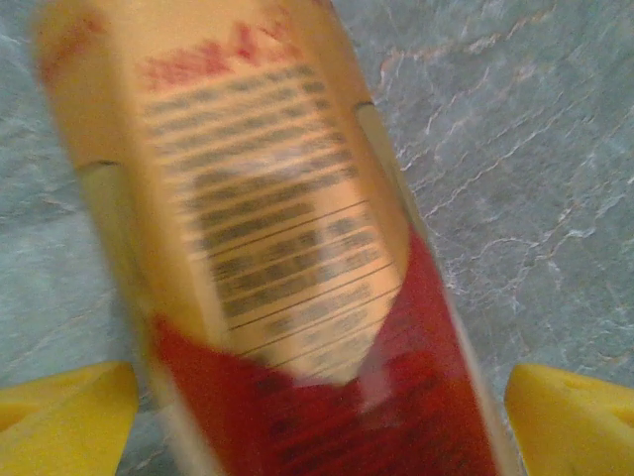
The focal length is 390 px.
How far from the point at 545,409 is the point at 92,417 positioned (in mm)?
92

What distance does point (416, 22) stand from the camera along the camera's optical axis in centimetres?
13.6

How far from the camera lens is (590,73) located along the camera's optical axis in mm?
151

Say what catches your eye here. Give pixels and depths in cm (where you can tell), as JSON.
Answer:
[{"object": "desk", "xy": [555, 149], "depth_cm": 14.9}, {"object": "bottle", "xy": [287, 248]}]

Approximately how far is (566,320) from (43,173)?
0.190m

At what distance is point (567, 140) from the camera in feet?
0.491

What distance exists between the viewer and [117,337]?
0.389 ft

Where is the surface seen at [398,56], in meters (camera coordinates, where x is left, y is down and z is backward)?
(-0.027, -0.063, -0.135)

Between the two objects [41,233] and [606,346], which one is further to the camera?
[606,346]

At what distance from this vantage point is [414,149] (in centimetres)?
13.7

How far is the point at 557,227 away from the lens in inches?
5.88

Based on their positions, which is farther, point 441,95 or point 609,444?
point 441,95

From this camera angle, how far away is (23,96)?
0.112 m

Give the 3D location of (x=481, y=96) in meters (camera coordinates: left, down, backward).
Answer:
(-0.059, -0.051, -0.142)

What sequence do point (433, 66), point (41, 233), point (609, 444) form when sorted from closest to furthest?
point (609, 444) < point (41, 233) < point (433, 66)

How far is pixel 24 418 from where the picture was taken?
65 mm

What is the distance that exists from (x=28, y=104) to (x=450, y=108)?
13.6 centimetres

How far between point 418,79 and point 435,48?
0.54 inches
